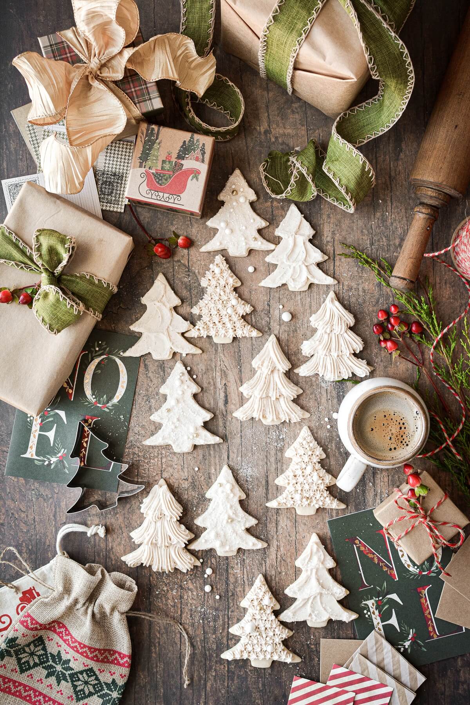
- Estimate how far from the lens the white ceramic mug is. [cm] Format: JSON
- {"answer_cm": 51}
- Looking at this photo, what's the depth of the plaid wrapped gift at (127, 83) (cm)? Format: JSON
- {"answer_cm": 51}
- I'm wondering how far the white ceramic mug at (349, 435) is from the red and white twine bow at (426, 522). [cm] Format: JSON
- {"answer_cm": 11}
- What's the camera's distance to the small kraft gift box at (170, 169) (cm)? Format: JSON
- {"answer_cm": 52}
- Distance of the red and white twine bow at (426, 522) from the lens (cm)? Format: JSON
- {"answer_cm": 53}
- In the actual world, the green christmas card at (85, 405) is how far from the plaid wrapped gift at (127, 83) (cm)? Format: JSON
- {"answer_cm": 29}
- What distance separates the white iced tree cookie at (316, 589) from the camera (cm)? Format: JSON
- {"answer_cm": 55}
- How far back from the lens is the green christmas card at (85, 405) (cm)? Format: JSON
- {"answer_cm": 56}
